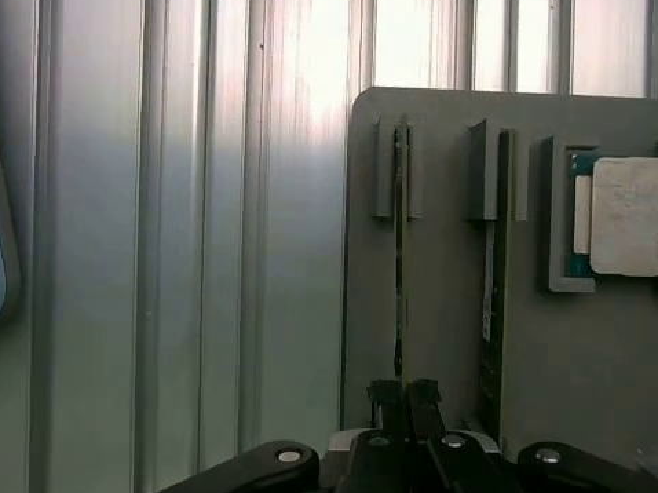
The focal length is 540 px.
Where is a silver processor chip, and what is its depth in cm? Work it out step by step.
Pixel: (640, 215)
Opposite edges: (642, 276), (645, 158)
Apparent size = sqrt((645 - 642)^2 + (276 - 158)^2) = 118 px
True size ≈ 4.4 cm
Depth = focal length * true size / apparent size = 540 * 4.4 / 118 = 20.1 cm
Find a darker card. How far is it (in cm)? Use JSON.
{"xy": [489, 295], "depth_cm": 20.1}
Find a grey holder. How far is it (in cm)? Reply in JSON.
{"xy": [591, 362], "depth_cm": 21.1}
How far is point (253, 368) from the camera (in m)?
0.21
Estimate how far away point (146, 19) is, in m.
0.21
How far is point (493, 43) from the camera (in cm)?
21.6
